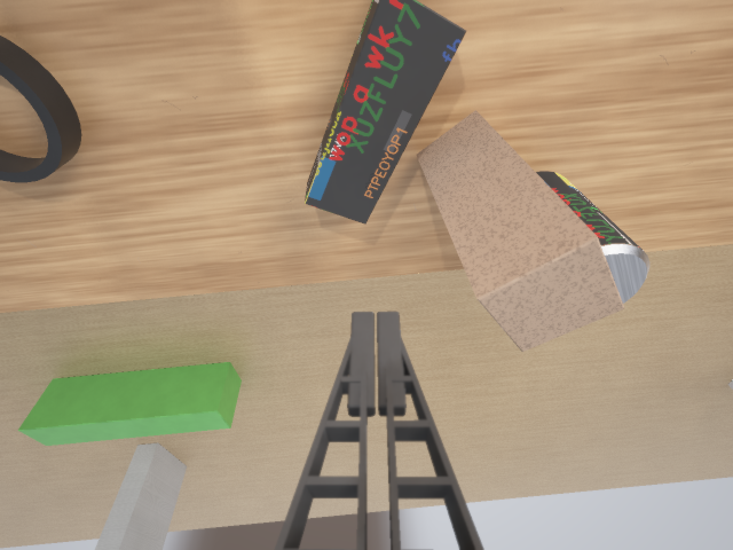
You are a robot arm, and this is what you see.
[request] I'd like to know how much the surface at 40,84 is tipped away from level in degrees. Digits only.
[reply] 90
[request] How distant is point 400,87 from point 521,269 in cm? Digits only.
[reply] 13.4
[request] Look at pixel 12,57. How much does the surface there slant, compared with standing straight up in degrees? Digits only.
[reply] 0
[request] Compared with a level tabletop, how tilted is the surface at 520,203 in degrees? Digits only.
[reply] 90
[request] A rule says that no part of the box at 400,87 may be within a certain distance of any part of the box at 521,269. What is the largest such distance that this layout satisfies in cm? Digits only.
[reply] 2.2
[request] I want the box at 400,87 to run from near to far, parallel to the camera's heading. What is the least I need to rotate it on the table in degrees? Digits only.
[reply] 28
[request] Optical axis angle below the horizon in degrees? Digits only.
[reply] 47
